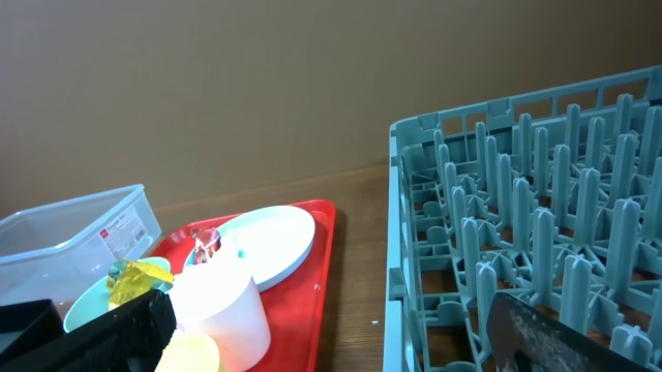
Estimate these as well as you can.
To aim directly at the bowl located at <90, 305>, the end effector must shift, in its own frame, down.
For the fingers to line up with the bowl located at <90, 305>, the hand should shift 28.8 cm to the left.
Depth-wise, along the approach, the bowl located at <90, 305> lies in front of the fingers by 23.0 cm.
